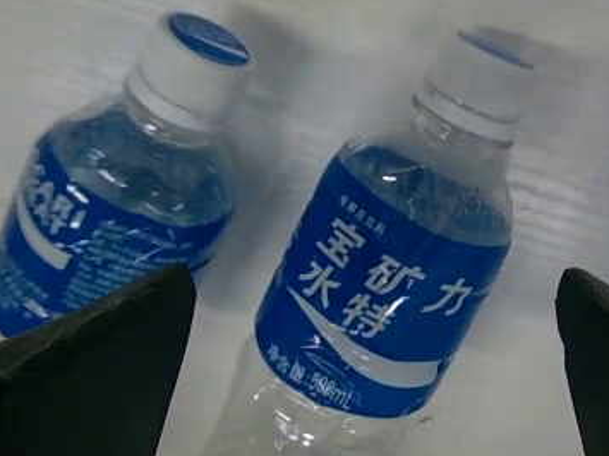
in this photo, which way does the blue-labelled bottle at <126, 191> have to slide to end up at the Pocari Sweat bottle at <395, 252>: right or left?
right

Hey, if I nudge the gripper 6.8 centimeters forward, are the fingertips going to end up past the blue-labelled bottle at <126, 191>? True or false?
true

